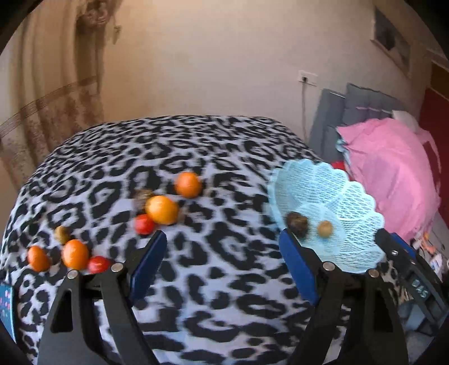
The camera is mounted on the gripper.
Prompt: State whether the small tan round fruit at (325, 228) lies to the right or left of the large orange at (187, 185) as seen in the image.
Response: Right

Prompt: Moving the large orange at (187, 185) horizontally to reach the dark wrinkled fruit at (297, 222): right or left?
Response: Right

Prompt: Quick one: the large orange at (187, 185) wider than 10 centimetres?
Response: No

